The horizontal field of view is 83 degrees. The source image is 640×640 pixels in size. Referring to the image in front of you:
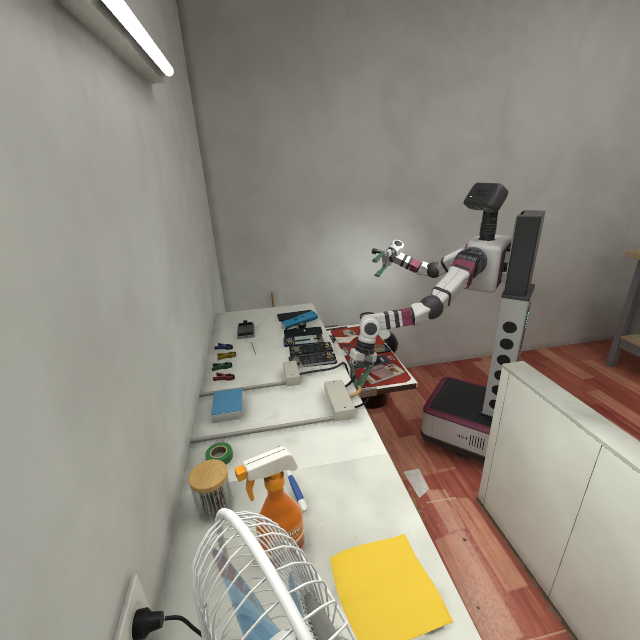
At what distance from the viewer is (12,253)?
330mm

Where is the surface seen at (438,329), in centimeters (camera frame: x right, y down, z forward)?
(85.2, 6.8, 257.6)

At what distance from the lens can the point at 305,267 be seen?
7.255ft

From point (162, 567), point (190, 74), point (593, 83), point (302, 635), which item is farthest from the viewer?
point (593, 83)

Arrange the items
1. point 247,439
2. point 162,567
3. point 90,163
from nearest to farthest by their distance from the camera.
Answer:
point 90,163
point 162,567
point 247,439

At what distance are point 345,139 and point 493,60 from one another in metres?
0.915

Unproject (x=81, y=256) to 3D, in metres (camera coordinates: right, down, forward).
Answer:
(-0.306, -0.082, 0.460)

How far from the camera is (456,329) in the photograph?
260.6 centimetres

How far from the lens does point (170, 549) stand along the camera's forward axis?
0.661 metres

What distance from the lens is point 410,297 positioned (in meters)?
2.432

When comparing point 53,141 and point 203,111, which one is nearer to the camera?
point 53,141

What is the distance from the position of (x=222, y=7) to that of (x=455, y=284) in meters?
1.657

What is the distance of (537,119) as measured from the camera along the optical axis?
2132mm

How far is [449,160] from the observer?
83.72 inches

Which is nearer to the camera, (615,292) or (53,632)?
(53,632)

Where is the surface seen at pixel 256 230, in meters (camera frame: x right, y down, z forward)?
(-0.367, -0.517, 2.071)

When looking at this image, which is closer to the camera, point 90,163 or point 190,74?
point 90,163

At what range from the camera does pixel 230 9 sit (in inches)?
65.60

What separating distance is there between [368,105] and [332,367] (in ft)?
4.974

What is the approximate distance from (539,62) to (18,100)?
256.3 cm

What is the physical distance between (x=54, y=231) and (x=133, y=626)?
0.501m

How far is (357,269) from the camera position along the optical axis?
228.1 centimetres

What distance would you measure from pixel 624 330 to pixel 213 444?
110.19 inches
